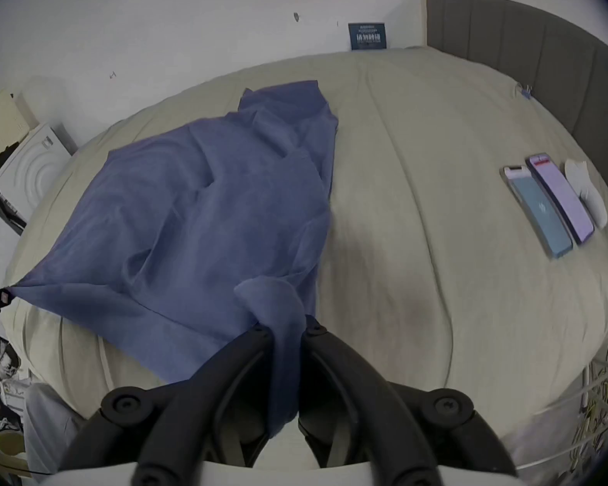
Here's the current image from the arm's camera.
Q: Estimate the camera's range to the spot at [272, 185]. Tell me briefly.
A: 225mm or so.
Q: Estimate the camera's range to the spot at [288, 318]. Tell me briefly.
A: 106mm or so.
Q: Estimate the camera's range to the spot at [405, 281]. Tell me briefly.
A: 171mm or so.
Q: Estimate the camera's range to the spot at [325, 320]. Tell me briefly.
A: 165mm or so.
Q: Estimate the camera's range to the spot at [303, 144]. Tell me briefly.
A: 258mm or so.
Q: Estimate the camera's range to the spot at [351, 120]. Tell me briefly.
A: 298mm or so.
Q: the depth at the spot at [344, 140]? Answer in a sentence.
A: I'd estimate 273mm.
